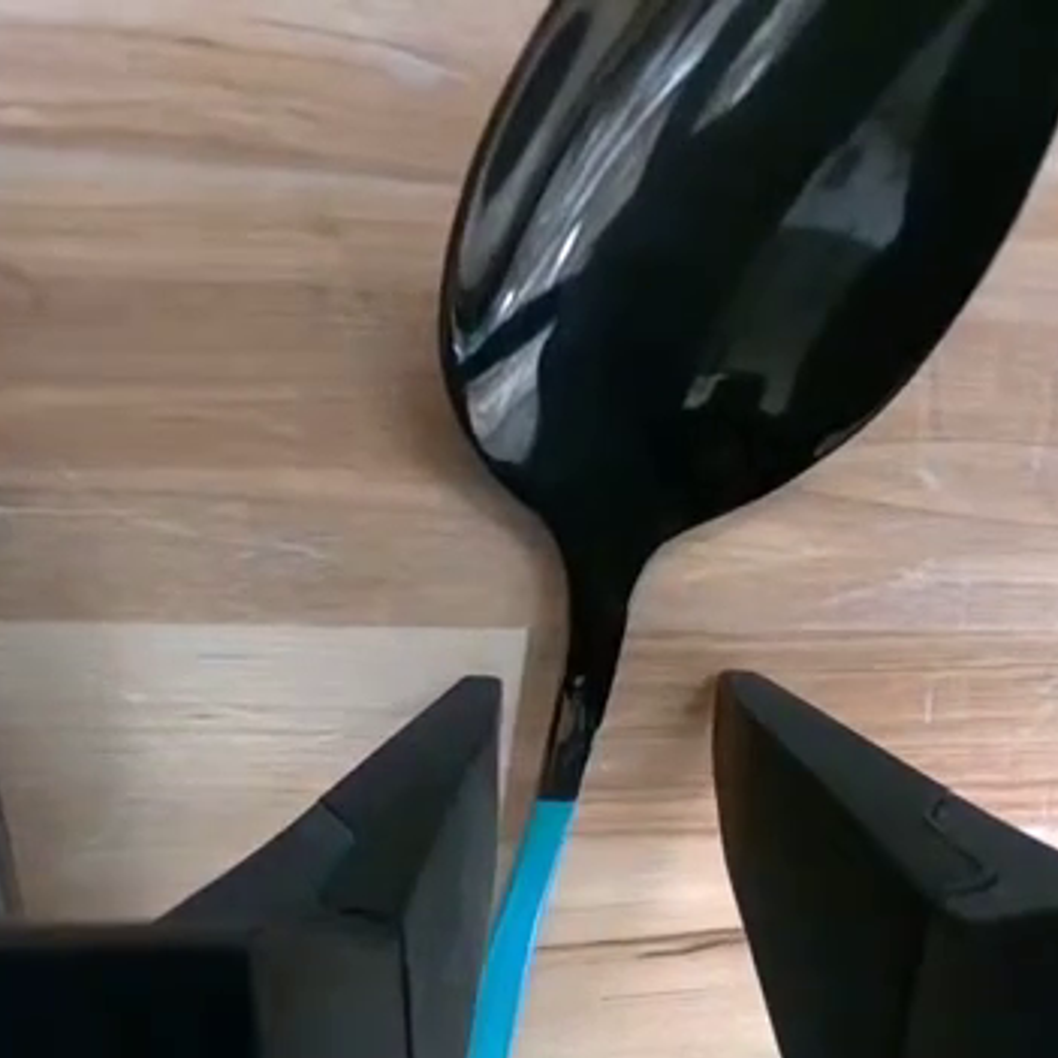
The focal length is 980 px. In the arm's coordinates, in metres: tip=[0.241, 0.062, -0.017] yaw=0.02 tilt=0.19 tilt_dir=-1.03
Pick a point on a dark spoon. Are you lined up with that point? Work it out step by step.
Dark spoon: pixel (761, 161)
Spot straight below the gripper: (590, 700)
Error right in the image ~ 0.009 m
Error up in the image ~ 0.059 m
Image right, in the arm's axes = (cos(yaw), sin(yaw)) = (cos(0.02), sin(0.02)) = (1.000, 0.020)
Image up, in the arm's axes = (-sin(yaw), cos(yaw)) = (-0.020, 1.000)
Move = error right * image right + error up * image up = 0.009 * (1.000, 0.020) + 0.059 * (-0.020, 1.000) = (0.008, 0.059) m
Target = tip + move = (0.241, 0.062) + (0.008, 0.059) = (0.249, 0.121) m
Distance to move = sqrt(0.008**2 + 0.059**2) = 0.060 m
Lined up (within 0.02 m)? 0.060 >= 0.02, so no
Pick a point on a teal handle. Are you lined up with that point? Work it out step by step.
Teal handle: pixel (538, 857)
Spot straight below the gripper: (590, 700)
Error right in the image ~ -0.005 m
Error up in the image ~ -0.024 m
Image right, in the arm's axes = (cos(yaw), sin(yaw)) = (cos(0.02), sin(0.02)) = (1.000, 0.020)
Image up, in the arm's axes = (-sin(yaw), cos(yaw)) = (-0.020, 1.000)
Move = error right * image right + error up * image up = -0.005 * (1.000, 0.020) + (-0.024) * (-0.020, 1.000) = (-0.005, -0.024) m
Target = tip + move = (0.241, 0.062) + (-0.005, -0.024) = (0.236, 0.038) m
Distance to move = sqrt((-0.005)**2 + (-0.024)**2) = 0.025 m
Lined up (within 0.02 m)? 0.025 >= 0.02, so no
